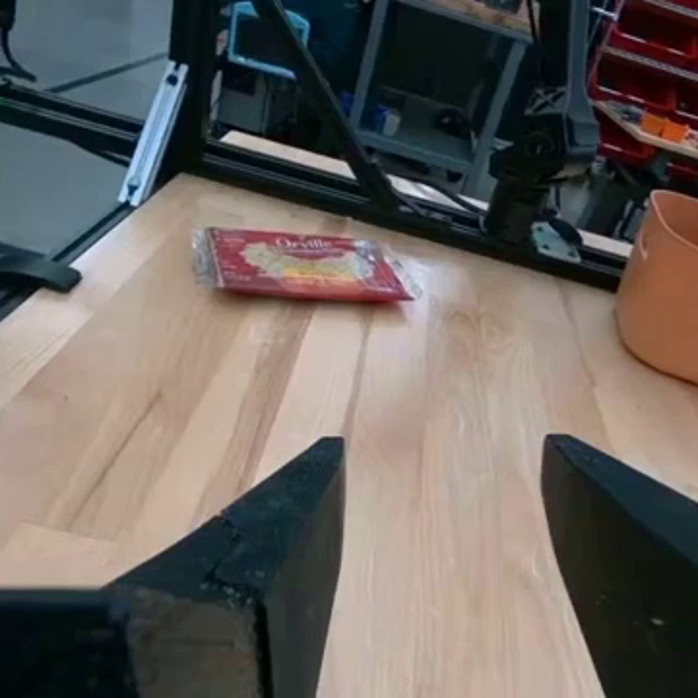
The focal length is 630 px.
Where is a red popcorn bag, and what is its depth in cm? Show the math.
Position in the image: (264, 262)
Edge pixels: (195, 256), (407, 276)
Size in pixels = sqrt((407 - 195)^2 + (276 - 256)^2) = 213 px
Actual size: about 18.2 cm
Distance = focal length * actual size / size in pixels = 630 * 18.2 / 213 = 53.8 cm
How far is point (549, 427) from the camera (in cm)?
44.4
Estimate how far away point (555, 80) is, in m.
0.598
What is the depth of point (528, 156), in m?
0.625
